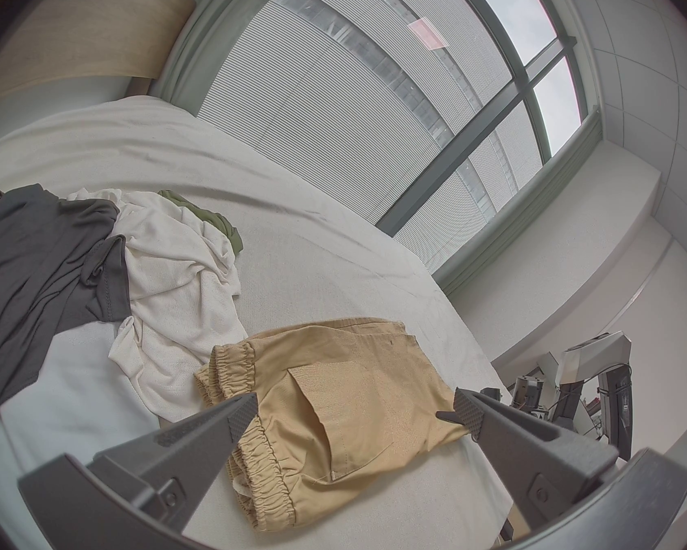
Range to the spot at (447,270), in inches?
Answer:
Its depth is about 69.1 in.
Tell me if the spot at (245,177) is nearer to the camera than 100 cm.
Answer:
yes
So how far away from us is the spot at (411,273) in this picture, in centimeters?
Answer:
It's roughly 103.2 cm from the lens.
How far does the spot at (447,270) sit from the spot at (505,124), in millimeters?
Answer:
approx 1262 mm
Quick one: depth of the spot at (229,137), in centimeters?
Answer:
It's about 76.8 cm away.
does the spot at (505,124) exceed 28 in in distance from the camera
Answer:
yes
